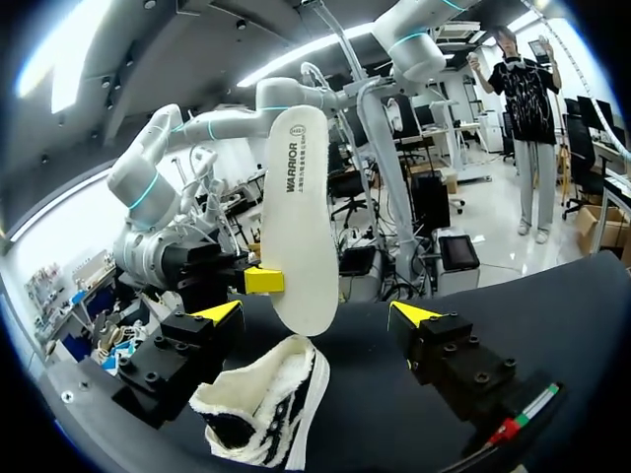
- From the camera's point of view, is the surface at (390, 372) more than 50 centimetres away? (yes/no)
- No
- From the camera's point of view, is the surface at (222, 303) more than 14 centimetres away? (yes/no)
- Yes
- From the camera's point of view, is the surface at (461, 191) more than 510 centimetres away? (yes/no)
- No
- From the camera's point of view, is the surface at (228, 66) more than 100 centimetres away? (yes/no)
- Yes
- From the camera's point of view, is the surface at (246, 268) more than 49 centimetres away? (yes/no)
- No
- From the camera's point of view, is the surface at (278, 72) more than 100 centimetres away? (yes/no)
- Yes
